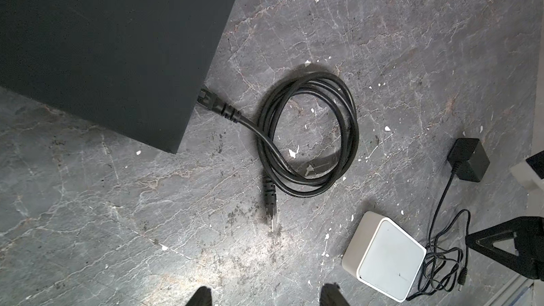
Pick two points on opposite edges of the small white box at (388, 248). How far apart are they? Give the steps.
True size: about 6.9 cm
Edge pixels: (369, 286), (400, 227)
Apparent size = sqrt((400 - 369)^2 + (286 - 227)^2) = 67 px
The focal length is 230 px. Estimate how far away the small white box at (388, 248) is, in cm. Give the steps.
Depth = focal length * true size / apparent size = 230 * 6.9 / 67 = 23.7 cm
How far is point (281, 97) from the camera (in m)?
0.19
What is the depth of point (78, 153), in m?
0.14
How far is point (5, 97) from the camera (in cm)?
12.6
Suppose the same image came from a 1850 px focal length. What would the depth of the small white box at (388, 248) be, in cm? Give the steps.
Depth = focal length * true size / apparent size = 1850 * 6.9 / 67 = 190.5 cm
